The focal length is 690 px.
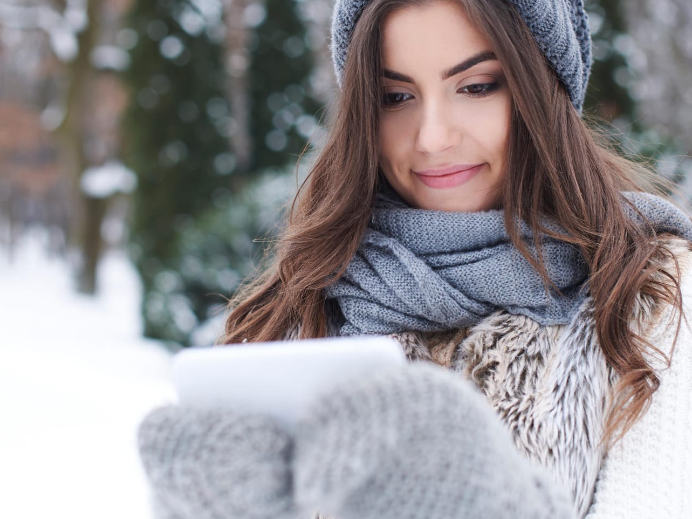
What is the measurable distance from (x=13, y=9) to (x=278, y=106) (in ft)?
18.5

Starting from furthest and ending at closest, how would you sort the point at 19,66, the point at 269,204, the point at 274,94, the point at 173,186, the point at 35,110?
the point at 19,66 > the point at 35,110 > the point at 274,94 > the point at 173,186 > the point at 269,204

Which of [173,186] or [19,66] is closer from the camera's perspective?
[173,186]

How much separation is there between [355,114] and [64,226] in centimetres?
2004

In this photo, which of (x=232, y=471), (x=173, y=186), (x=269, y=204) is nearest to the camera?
(x=232, y=471)

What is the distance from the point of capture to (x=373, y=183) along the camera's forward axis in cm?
172

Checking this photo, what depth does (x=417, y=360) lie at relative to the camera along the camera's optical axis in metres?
1.57

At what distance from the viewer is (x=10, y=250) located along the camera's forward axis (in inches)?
711

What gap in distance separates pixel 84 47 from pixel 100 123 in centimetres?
696

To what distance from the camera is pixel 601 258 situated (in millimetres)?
1496

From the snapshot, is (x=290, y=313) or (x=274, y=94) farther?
(x=274, y=94)

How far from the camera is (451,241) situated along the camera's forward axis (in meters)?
1.61

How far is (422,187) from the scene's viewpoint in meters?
1.68

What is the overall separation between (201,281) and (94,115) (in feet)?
32.4

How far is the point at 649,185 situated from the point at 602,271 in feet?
1.91

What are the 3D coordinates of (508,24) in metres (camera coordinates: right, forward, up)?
(0.35, 1.46, 0.50)

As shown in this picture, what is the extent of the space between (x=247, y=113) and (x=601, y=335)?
838 cm

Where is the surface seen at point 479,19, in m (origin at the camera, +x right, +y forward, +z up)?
(0.28, 1.43, 0.50)

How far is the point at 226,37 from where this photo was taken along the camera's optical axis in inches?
383

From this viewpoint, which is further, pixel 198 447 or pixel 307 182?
pixel 307 182

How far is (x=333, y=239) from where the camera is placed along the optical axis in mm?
1751

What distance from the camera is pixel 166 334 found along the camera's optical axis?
5.79 metres

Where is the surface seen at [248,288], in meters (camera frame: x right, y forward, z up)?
(-0.30, 2.13, -0.09)
